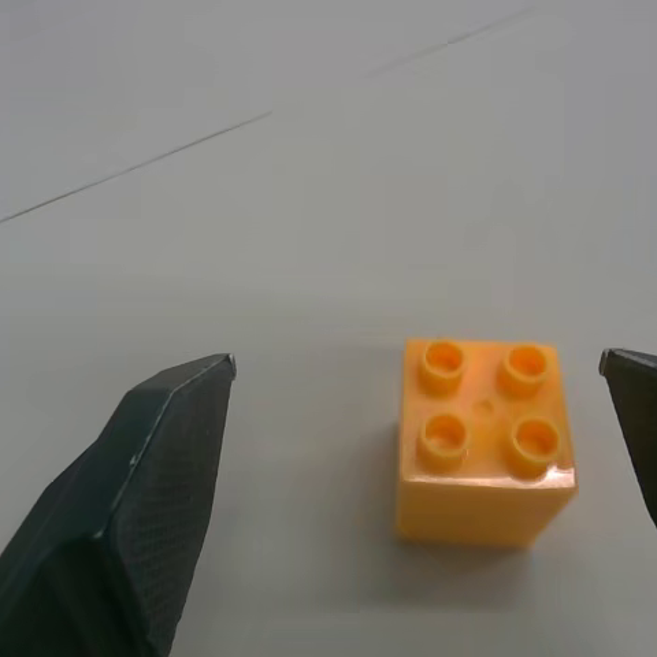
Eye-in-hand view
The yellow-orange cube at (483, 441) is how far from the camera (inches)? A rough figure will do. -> That's 4 inches.
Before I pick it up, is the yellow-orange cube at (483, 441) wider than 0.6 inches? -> Yes
